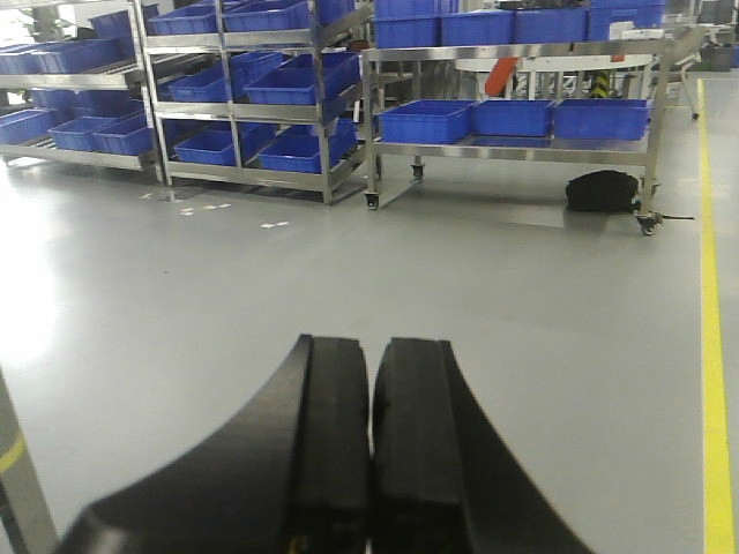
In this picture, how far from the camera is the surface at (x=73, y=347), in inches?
75.4 inches
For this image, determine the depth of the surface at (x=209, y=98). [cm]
339.1 centimeters
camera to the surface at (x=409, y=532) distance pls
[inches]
2.8 inches
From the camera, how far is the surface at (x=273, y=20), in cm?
306.7 centimeters
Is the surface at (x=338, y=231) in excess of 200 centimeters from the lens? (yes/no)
yes
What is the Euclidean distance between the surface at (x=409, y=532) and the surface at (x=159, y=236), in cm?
299.3 centimeters
